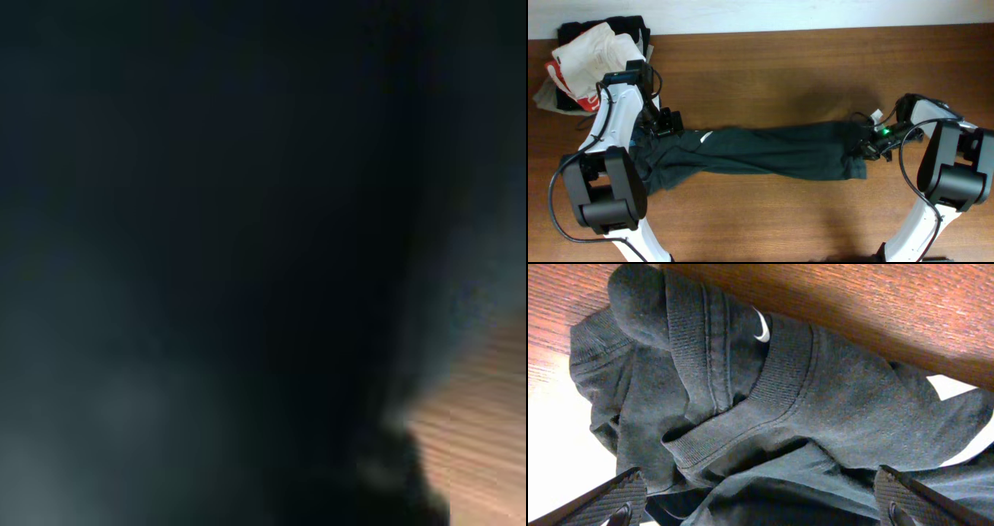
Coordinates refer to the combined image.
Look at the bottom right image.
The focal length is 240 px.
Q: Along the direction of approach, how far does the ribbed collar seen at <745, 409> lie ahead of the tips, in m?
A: 0.033 meters
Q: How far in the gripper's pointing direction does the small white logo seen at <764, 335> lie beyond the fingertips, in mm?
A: 39 millimeters
